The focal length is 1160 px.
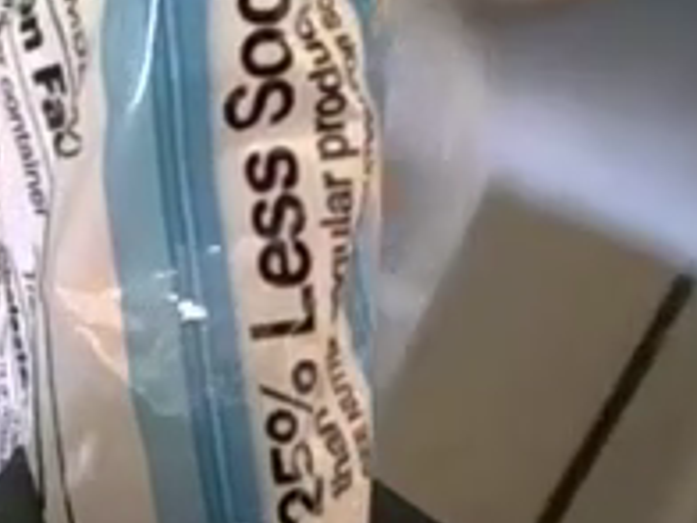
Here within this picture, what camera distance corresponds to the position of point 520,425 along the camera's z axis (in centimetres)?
181.0

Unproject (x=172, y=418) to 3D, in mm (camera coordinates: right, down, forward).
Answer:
(-12, 11, 77)

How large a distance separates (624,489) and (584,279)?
415 mm

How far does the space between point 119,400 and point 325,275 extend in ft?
0.05

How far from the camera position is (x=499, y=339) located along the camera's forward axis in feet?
5.59

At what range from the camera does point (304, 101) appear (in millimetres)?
76

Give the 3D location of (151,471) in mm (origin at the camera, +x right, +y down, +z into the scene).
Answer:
(-14, 14, 78)

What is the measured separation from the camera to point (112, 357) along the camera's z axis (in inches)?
3.05

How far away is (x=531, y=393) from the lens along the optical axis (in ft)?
5.89

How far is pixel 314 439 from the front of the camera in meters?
0.08

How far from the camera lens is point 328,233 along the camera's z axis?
77 millimetres

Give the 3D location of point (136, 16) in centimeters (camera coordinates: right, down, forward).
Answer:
(-1.4, -1.6, 7.5)

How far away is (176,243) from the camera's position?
0.249 ft

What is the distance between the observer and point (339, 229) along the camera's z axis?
3.06 inches
